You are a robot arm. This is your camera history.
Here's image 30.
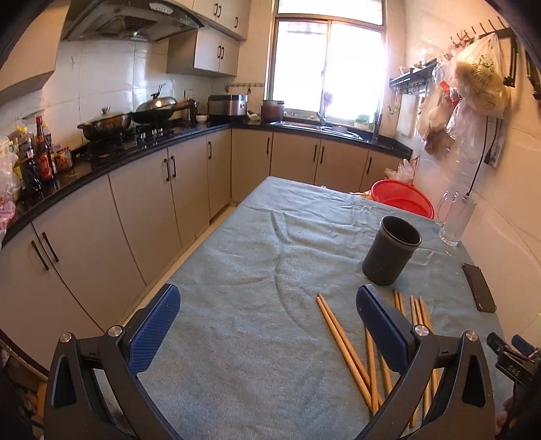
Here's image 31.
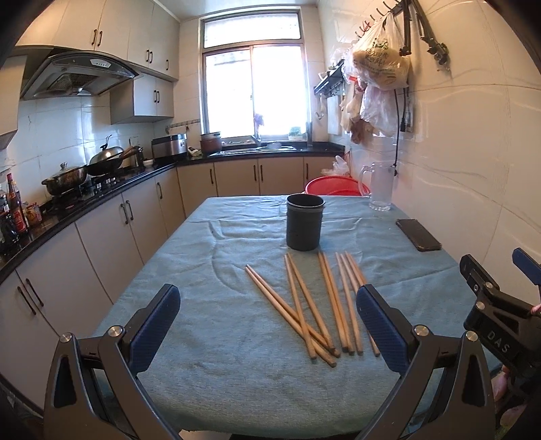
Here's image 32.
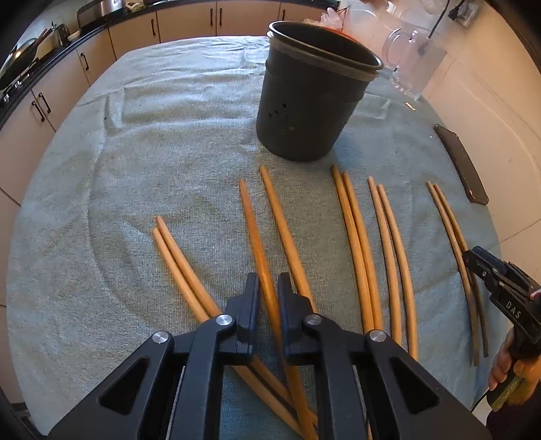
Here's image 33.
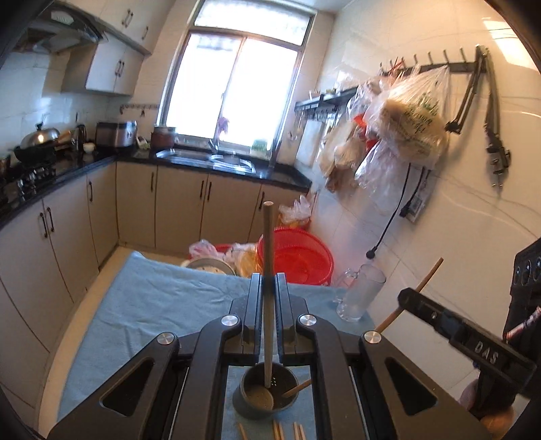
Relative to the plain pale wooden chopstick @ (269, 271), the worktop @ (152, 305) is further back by 26.6 centimeters.
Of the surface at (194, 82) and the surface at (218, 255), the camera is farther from the surface at (194, 82).
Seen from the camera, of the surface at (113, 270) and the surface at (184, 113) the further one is the surface at (184, 113).
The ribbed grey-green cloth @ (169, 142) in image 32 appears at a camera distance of 16.2 centimeters.
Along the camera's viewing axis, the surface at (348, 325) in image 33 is 48.3 centimeters out.
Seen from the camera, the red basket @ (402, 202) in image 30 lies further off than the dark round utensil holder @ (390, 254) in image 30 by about 63.7 centimeters.
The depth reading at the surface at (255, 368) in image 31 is 19.5 centimeters.
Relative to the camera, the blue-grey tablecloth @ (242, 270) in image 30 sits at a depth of 33.1 centimeters.
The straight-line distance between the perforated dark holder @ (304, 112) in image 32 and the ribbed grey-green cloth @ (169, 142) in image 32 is 12.1 centimeters.
